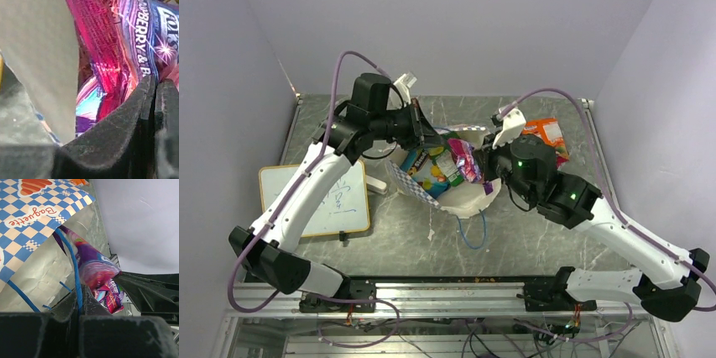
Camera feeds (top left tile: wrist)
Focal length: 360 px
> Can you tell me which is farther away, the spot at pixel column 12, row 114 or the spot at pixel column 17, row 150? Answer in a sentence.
In terms of distance to the camera, between the spot at pixel column 12, row 114 and the spot at pixel column 17, row 150 the larger belongs to the spot at pixel column 12, row 114.
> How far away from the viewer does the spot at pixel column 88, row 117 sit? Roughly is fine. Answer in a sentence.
The distance between the camera and the spot at pixel column 88, row 117 comes out to 7 in.
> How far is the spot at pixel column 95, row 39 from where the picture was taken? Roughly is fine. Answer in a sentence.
Looking through the camera, the spot at pixel column 95, row 39 is about 6 in away.
